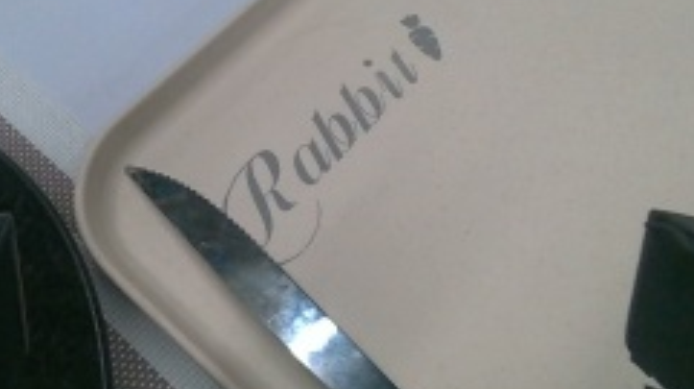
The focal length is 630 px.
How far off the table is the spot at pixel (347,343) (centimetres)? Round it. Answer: roughly 0 centimeters
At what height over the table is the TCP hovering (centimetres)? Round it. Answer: roughly 7 centimeters
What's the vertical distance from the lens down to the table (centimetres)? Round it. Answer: roughly 17 centimeters
